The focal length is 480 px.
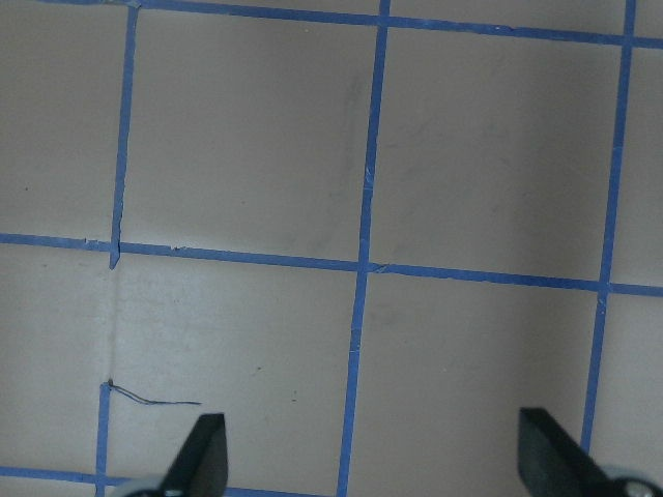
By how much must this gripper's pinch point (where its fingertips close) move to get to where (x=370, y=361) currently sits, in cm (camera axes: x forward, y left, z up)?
(32.1, -2.5, -5.6)

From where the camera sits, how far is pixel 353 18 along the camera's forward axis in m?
0.465

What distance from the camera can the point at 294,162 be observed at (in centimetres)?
47.2

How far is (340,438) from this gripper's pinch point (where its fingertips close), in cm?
35.2

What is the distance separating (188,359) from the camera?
0.483 meters

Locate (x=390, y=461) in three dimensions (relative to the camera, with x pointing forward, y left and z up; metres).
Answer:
(0.486, -0.057, -0.215)

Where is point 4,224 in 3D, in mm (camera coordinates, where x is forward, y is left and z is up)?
(479, 329, 24)

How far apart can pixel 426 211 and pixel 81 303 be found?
1.167 feet

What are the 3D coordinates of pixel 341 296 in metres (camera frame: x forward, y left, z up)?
(0.478, -0.008, -0.048)

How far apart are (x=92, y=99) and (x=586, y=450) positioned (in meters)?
0.603

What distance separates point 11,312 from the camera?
0.484 m

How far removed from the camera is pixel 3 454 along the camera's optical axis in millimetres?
491

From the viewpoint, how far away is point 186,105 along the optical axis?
0.471 meters

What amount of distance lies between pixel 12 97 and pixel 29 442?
0.348 metres

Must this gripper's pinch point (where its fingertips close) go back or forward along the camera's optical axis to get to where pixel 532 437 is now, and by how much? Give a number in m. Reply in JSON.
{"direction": "back", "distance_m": 0.026}

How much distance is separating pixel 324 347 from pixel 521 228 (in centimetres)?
22.7

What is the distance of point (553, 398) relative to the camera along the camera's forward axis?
0.480 metres

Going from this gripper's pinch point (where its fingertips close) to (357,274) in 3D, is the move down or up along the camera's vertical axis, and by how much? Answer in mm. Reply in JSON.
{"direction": "up", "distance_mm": 32}

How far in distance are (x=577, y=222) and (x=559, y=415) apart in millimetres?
194

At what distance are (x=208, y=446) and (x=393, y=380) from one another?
37.6 centimetres

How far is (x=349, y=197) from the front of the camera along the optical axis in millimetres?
473

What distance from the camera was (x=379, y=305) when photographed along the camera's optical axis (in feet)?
1.569
